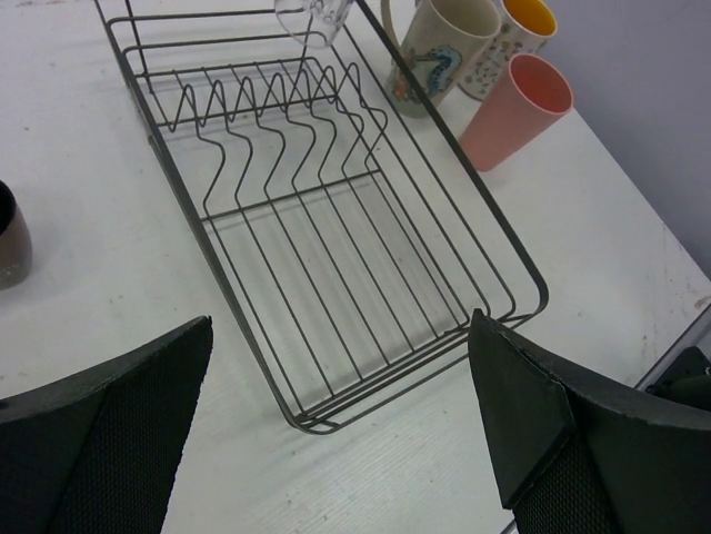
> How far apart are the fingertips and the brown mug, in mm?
around 273 mm
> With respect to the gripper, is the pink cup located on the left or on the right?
right
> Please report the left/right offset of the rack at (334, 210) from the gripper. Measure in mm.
left 19 mm
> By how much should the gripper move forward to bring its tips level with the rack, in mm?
around 278 mm
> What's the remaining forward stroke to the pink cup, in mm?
around 368 mm
